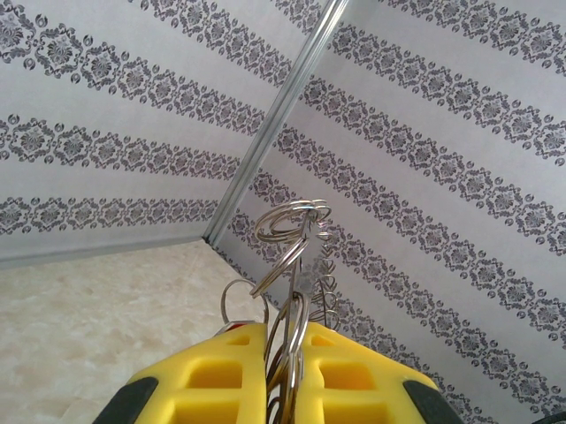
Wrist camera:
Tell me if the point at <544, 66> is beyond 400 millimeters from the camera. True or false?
True
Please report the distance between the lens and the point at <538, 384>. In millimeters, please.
647 millimeters
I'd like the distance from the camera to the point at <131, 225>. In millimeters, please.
759 millimeters
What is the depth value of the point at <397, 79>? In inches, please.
29.7 inches
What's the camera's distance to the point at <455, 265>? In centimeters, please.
71.1 centimeters
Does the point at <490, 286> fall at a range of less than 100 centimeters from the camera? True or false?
True
